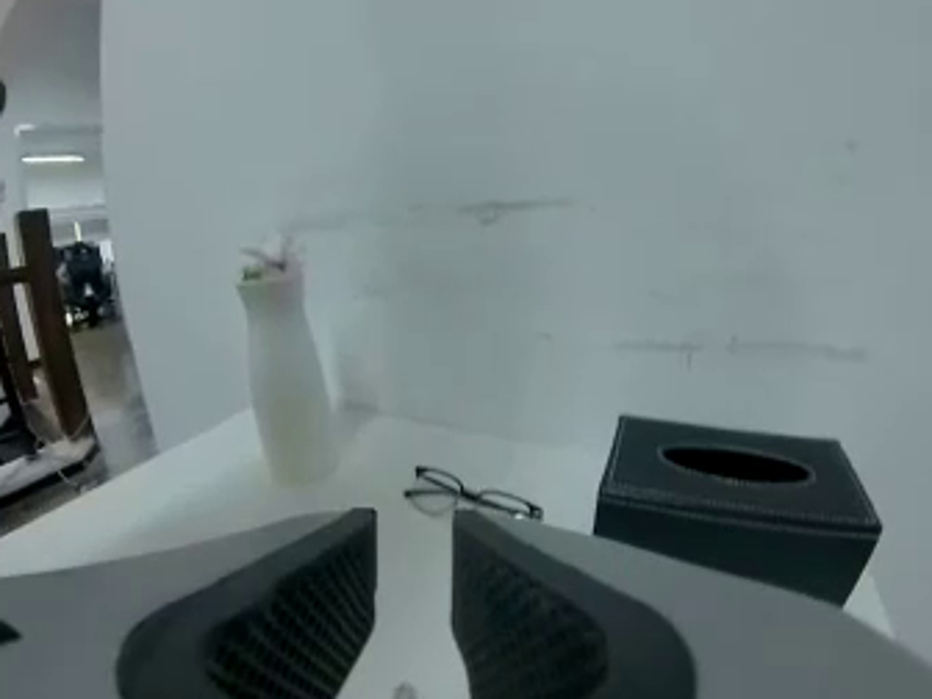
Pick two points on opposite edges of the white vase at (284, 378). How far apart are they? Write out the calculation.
True span ≈ 7.8 cm
Opposite edges: (249, 386), (320, 371)
Apparent span = √((320 - 249)² + (386 - 371)²) = 73 px
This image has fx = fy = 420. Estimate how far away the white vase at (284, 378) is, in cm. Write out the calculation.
Depth = focal length × true span / apparent span = 420 × 7.8 / 73 = 44.9 cm
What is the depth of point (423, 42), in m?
0.46
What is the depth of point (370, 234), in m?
0.56
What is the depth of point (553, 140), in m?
0.42
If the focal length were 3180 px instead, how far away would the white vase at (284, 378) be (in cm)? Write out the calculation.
Depth = focal length × true span / apparent span = 3180 × 7.8 / 73 = 339.8 cm
